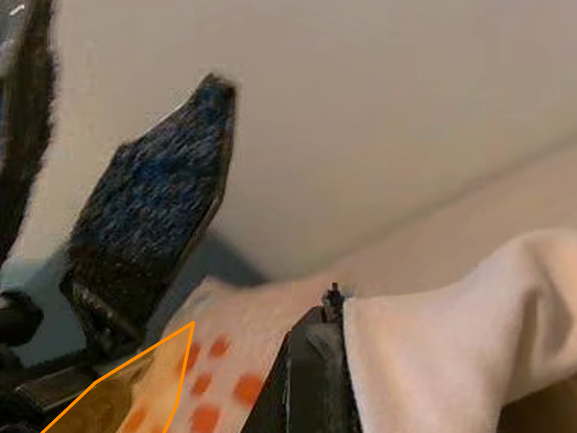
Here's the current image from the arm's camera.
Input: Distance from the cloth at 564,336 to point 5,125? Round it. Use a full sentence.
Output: From point 5,125 to the cloth at 564,336 it is 8cm.
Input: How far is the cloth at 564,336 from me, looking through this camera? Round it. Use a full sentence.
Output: The estimated depth of the cloth at 564,336 from the camera is 8cm.
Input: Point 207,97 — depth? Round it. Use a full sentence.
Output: Along the camera's viewing axis, point 207,97 is 14cm out.
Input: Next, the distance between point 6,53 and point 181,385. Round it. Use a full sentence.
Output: Taking depth into account, point 6,53 and point 181,385 are 86cm apart.
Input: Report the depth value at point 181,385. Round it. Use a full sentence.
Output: Seen from the camera, point 181,385 lies at a depth of 90cm.
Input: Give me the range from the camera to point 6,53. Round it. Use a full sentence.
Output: The distance between the camera and point 6,53 comes out to 9cm.
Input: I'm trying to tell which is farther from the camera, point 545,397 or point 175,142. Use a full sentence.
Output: Between point 545,397 and point 175,142, the more distant from the lens is point 175,142.
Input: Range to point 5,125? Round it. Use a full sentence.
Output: The photo places point 5,125 at a depth of 8cm.
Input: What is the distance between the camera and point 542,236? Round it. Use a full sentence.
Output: The range from the camera to point 542,236 is 9cm.
